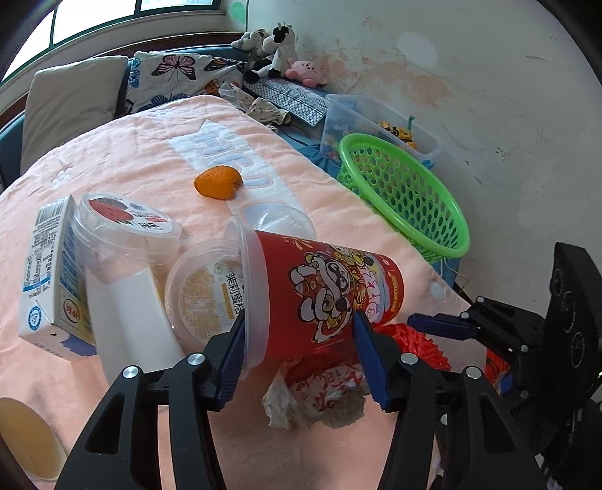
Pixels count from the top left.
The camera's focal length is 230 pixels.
(1) If I'm looking through this camera, how far away is the surface at column 240, row 175 in cm? Return JSON.
Solution: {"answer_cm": 22.4}
(2) If I'm looking through this camera, how far away is the surface at column 144, row 203 in cm? Return JSON.
Solution: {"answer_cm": 19.1}
(3) If I'm looking through this camera, how far away is the surface at column 442, row 363 in cm? Return JSON.
Solution: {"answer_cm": 13.4}
(4) If I'm looking through this camera, how far away is the surface at column 133, row 352 in cm? Return JSON.
Solution: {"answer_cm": 12.1}
(5) If I'm looking through this camera, how far away is the surface at column 126, row 156 in cm? Return JSON.
Solution: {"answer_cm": 22.2}
(6) If I'm looking through this camera, how far away is the surface at column 437, row 239 in cm? Return JSON.
Solution: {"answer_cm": 38.2}
(7) Determine the distance from the surface at column 154, row 113 to the surface at column 126, row 156. Give it in cm. Return JSON.
Solution: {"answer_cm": 15.4}
(8) I want to know how far the surface at column 154, row 113 is from the camera. Give it in cm. Return JSON.
Solution: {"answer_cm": 30.0}
